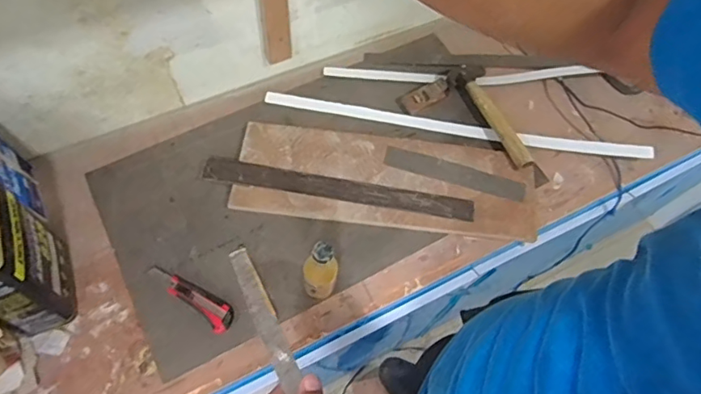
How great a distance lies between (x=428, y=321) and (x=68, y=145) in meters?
1.156

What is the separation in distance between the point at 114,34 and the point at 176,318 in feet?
1.652

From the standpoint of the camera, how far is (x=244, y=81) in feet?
3.749

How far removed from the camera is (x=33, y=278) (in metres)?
0.776

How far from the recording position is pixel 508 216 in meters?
1.033

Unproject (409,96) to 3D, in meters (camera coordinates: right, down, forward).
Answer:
(0.131, -0.224, 1.132)

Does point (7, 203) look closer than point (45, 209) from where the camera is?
Yes

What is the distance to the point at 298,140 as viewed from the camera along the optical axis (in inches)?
41.99

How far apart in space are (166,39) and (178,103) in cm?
17.4

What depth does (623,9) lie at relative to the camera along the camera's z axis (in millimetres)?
327

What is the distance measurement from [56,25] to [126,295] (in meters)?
0.468

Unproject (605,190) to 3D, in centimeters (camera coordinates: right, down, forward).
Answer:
(54.4, -1.4, 108.4)

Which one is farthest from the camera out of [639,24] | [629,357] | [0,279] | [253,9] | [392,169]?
[392,169]

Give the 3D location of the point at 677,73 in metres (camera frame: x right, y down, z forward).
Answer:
(0.195, -0.073, 0.301)

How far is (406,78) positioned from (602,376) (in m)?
0.952

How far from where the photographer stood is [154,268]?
0.955 m

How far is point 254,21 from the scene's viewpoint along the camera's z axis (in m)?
0.983

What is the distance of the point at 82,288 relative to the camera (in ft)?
3.041

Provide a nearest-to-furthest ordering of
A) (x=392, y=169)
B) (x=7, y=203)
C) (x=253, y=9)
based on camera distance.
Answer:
(x=7, y=203), (x=253, y=9), (x=392, y=169)

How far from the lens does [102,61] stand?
911 millimetres

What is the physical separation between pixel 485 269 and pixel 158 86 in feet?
2.496

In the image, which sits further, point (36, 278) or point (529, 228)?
point (529, 228)

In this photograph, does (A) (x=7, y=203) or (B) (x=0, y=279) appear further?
(A) (x=7, y=203)
